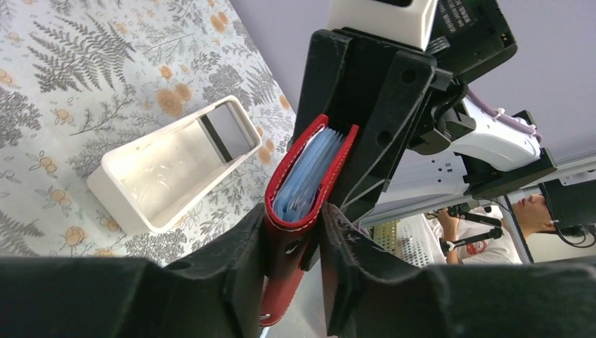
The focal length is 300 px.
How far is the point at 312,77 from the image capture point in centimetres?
16.7

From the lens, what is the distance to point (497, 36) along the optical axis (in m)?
0.198

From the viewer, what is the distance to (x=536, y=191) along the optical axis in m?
0.922

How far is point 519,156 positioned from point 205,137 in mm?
457

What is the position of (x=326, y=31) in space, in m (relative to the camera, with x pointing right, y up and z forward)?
(0.015, 0.078, 0.167)

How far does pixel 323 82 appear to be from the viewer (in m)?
0.165

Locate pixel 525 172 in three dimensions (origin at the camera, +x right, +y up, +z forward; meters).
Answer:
(0.310, -0.001, 0.410)

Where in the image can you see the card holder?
(288,262)

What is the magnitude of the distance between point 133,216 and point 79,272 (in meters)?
0.315

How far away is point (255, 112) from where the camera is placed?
2.162ft

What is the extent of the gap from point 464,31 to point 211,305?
9.06 inches

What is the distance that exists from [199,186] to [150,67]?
0.202 m

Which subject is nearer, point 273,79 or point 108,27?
point 108,27

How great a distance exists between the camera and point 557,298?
0.031m

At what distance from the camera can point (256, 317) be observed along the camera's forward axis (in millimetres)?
95

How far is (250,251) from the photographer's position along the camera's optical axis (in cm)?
8.7

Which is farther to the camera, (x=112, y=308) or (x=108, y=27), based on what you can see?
(x=108, y=27)

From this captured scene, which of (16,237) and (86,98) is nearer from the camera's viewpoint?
(16,237)
